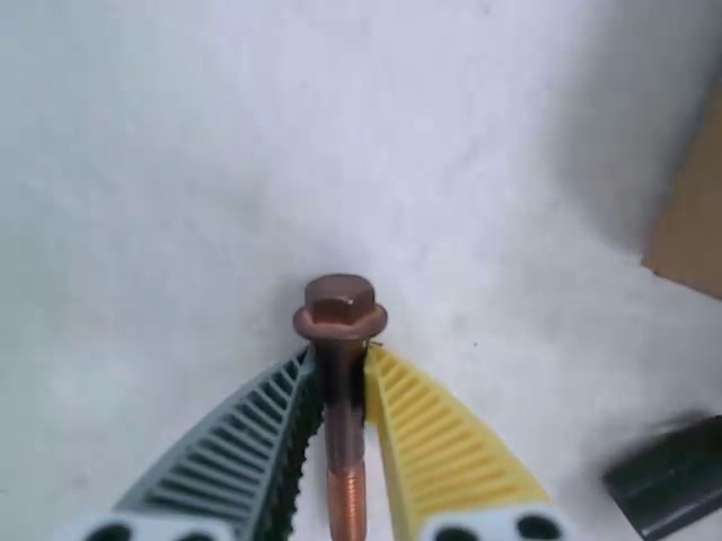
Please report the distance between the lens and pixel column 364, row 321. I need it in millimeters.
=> Approximately 112 millimeters.
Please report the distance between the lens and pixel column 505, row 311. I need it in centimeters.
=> Approximately 12.6 centimeters.
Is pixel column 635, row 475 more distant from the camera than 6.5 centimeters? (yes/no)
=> Yes.
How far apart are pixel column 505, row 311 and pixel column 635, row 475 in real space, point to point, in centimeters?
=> Approximately 5.3 centimeters.
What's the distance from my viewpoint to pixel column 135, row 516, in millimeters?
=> Approximately 75 millimeters.
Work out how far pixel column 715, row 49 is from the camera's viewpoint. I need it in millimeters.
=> Approximately 114 millimeters.
